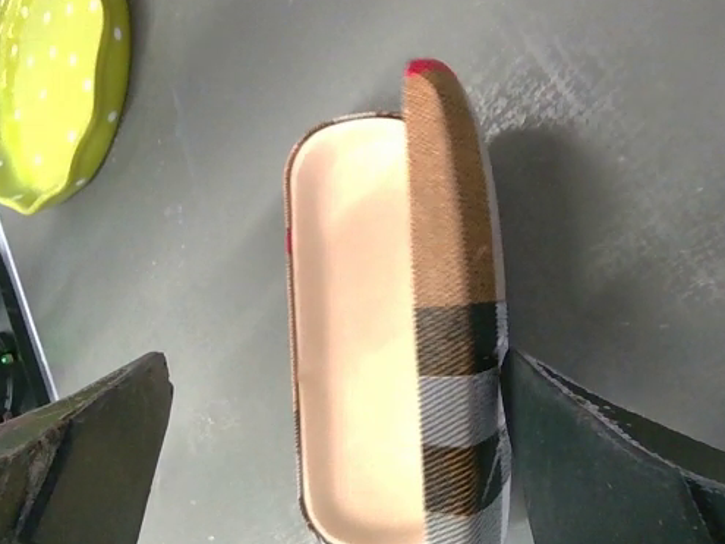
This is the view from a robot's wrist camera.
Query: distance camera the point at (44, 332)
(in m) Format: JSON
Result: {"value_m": 0.406}
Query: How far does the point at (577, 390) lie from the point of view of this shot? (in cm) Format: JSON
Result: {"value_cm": 12.1}
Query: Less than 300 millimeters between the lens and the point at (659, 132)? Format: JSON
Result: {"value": true}
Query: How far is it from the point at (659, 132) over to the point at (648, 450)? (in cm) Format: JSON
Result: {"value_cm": 11.4}
